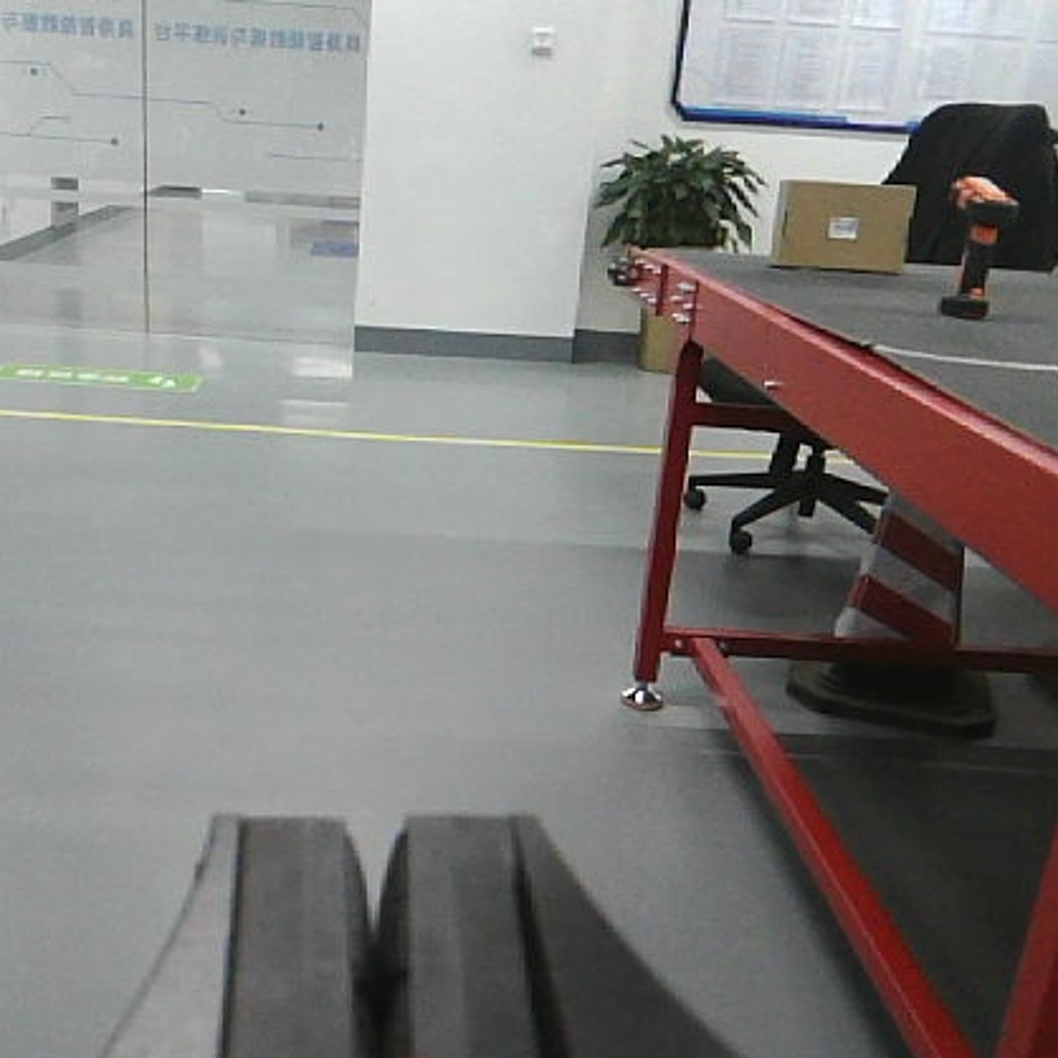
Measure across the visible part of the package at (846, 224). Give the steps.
Physical size ≈ 22.8 cm
Edge pixels: (777, 220), (906, 229)
Size in pixels = √((906 − 777)² + (229 − 220)²) = 129 px
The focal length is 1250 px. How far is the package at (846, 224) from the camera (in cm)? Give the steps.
Depth = focal length × physical size ÷ size in pixels = 1250 × 22.8 ÷ 129 = 220.9 cm
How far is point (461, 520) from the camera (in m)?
3.255
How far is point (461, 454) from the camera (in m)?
3.902
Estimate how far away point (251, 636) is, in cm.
248.9
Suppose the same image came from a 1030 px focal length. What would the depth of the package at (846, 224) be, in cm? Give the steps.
Depth = focal length × physical size ÷ size in pixels = 1030 × 22.8 ÷ 129 = 182.0 cm
